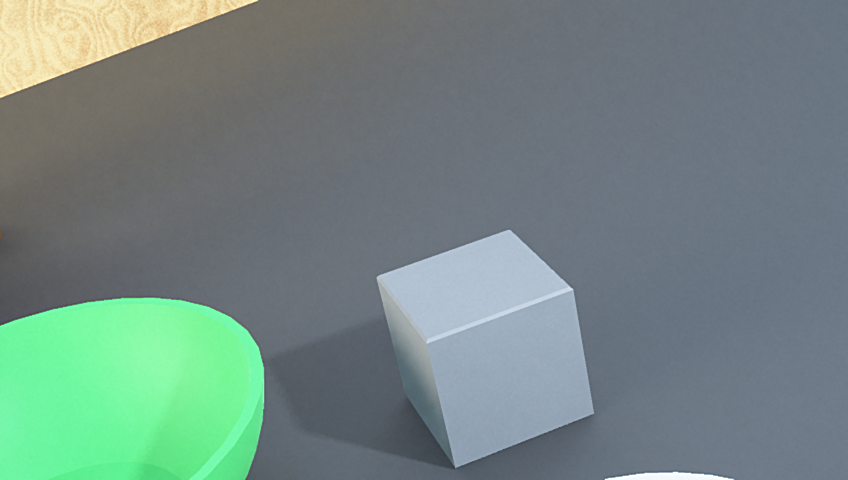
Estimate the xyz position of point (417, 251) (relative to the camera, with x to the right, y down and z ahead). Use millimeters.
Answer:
(-2, 4, 438)

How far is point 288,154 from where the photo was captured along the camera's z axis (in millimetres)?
533

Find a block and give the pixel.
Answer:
(487,346)

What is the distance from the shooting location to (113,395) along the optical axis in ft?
1.189

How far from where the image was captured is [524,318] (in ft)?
1.049

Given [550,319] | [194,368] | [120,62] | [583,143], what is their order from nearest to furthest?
[550,319]
[194,368]
[583,143]
[120,62]

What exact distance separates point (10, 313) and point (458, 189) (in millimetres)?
164

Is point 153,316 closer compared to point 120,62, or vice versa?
point 153,316

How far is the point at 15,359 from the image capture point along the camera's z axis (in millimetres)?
362

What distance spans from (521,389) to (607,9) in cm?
32.5

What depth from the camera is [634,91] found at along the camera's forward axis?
1.707ft

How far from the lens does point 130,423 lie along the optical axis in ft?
1.178

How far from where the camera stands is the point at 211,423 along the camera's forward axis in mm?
343

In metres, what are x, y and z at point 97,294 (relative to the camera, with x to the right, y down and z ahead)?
(-0.114, 0.019, 0.456)

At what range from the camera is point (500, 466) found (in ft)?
1.077

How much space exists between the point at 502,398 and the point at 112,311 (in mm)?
112

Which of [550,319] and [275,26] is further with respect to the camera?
[275,26]

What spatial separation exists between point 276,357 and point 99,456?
63 mm
